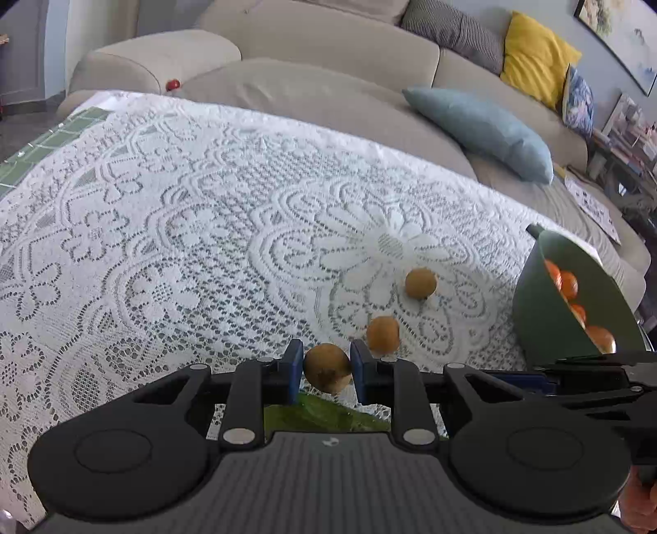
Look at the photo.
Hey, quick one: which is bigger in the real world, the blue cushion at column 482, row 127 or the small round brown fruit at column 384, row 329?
The blue cushion

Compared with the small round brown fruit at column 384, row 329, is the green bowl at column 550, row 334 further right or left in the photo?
Right

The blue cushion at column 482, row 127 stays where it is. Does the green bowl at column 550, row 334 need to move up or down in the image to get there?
Up

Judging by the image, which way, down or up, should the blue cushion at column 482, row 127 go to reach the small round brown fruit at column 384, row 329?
Down

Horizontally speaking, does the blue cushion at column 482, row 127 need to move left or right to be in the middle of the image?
Left

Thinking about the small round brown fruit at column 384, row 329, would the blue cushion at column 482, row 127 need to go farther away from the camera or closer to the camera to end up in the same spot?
Closer

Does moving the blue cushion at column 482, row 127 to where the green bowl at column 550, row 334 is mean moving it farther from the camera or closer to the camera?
Closer

